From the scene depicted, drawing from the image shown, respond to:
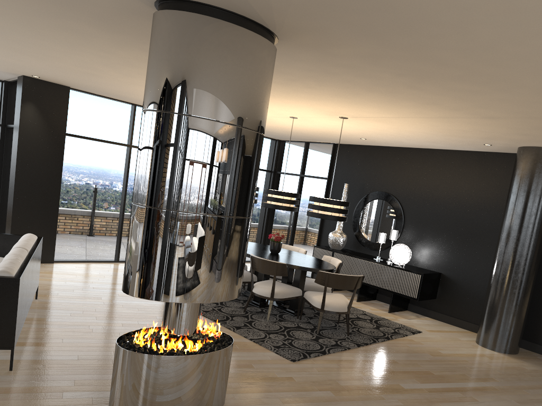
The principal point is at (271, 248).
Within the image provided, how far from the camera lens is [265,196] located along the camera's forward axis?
6658mm

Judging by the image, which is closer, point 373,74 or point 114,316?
point 373,74

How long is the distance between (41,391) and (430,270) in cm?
601

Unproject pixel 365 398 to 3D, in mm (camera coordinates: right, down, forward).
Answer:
(842, 1344, 4165)

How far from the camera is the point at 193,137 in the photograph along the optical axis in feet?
9.47

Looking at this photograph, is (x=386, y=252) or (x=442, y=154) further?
(x=386, y=252)

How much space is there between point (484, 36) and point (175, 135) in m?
1.87

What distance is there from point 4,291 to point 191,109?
6.73ft

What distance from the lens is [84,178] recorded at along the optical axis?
7584 millimetres

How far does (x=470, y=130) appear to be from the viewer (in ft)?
18.2

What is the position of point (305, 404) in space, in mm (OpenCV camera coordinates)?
(287, 1298, 3872)

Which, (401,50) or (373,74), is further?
(373,74)

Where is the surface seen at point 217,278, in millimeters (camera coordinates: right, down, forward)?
(-359, 207, 3157)

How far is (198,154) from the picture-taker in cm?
291

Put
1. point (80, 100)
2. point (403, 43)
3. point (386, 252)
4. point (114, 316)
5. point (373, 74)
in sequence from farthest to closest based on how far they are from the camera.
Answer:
1. point (386, 252)
2. point (80, 100)
3. point (114, 316)
4. point (373, 74)
5. point (403, 43)

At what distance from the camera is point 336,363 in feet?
16.1

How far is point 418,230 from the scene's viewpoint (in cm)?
786

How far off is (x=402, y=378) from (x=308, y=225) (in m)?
5.16

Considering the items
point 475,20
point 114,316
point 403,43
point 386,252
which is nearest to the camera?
point 475,20

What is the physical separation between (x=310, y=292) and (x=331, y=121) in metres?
2.41

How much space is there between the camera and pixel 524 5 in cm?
218

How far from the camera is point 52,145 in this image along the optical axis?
7047 mm

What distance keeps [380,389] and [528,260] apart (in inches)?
122
